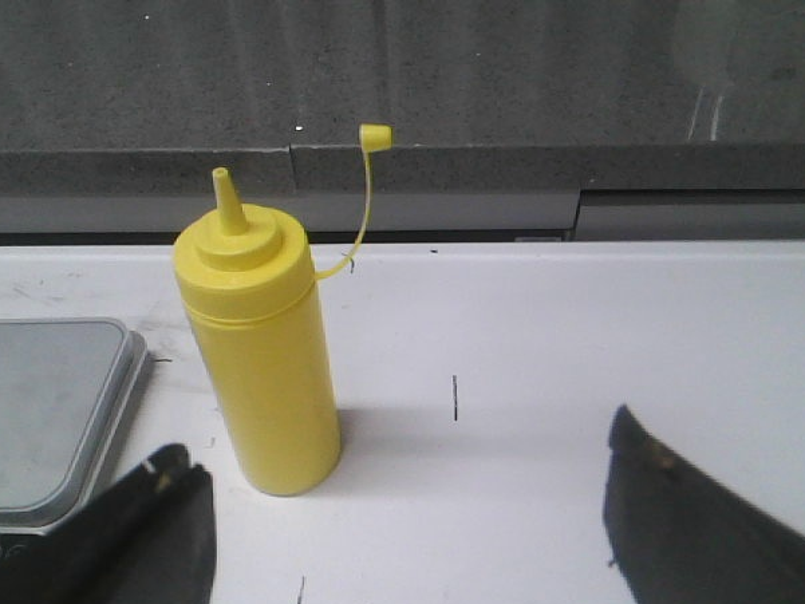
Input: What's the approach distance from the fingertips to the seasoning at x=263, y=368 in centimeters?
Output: Roughly 18.2 centimetres.
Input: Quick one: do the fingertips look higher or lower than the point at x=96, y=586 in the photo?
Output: Higher.
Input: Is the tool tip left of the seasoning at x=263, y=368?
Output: no
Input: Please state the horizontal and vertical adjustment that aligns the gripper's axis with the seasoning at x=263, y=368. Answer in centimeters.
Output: 6.4 centimetres to the left; 6.6 centimetres down.
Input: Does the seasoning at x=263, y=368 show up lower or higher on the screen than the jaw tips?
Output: Higher.
